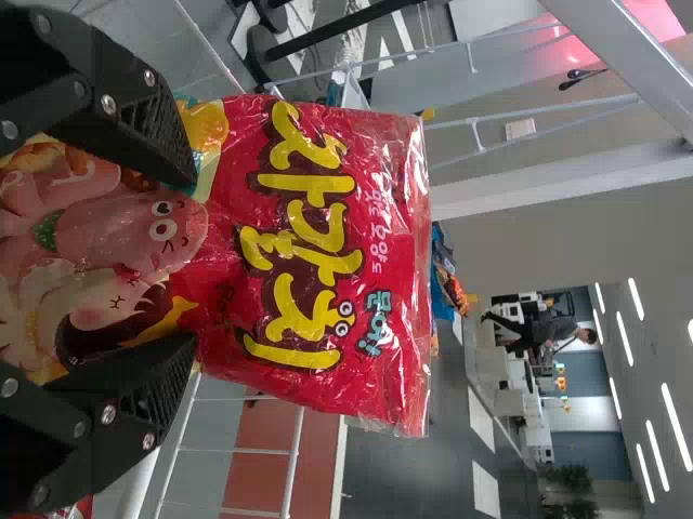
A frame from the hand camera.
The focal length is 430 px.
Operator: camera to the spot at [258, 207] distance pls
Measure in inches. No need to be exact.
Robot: About 7in
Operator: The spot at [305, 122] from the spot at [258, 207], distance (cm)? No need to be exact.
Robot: About 5cm
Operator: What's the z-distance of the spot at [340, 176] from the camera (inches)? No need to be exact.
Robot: About 8in
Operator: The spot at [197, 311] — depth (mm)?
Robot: About 160mm
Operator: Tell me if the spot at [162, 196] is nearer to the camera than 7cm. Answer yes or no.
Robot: No
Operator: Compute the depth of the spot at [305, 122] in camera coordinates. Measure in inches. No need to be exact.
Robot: About 8in
